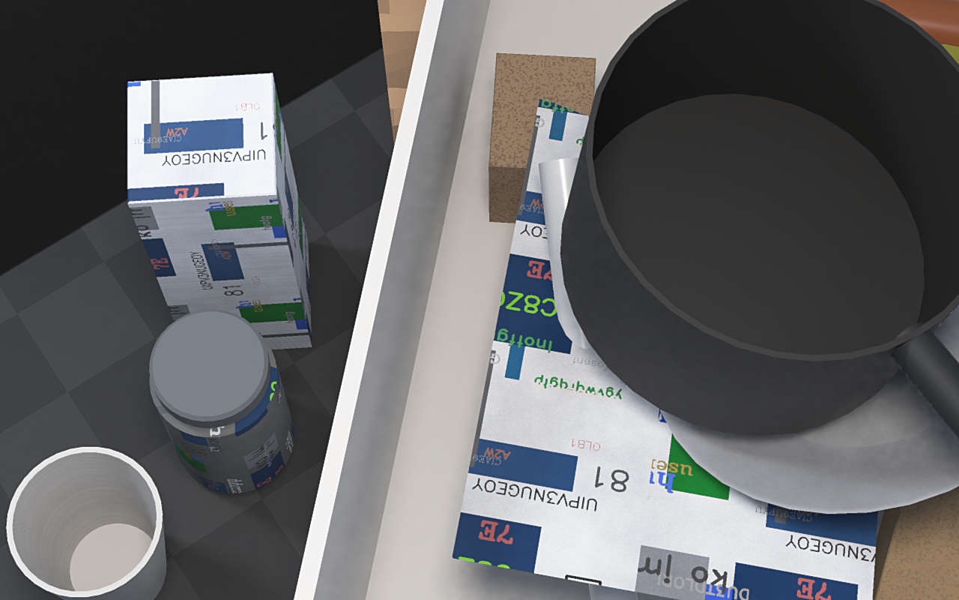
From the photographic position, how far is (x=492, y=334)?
4.023 feet

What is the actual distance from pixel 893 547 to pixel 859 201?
182mm

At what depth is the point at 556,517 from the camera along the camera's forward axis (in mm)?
1050

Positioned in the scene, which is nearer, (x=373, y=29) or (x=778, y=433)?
(x=778, y=433)

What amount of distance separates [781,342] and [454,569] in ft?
0.79

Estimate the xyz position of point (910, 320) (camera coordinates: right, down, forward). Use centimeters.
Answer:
(22.2, 1.1, 107.3)

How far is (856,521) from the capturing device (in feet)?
3.48

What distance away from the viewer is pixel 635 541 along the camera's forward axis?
1.05 meters

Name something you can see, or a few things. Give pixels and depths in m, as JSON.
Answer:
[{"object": "pot", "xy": [770, 212], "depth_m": 1.088}, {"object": "cup", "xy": [89, 527], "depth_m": 1.178}]

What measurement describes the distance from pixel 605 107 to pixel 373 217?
26.6 centimetres

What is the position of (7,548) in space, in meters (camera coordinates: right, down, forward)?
(-0.269, 0.141, 1.183)

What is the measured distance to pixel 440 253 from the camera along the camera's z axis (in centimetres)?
124.6

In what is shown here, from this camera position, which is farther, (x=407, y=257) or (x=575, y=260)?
(x=407, y=257)

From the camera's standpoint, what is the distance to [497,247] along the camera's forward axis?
1.25m

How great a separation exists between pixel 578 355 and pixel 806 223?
0.14 m

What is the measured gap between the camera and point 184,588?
1174 millimetres

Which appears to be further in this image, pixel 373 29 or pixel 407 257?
pixel 373 29

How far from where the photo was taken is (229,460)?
44.60 inches
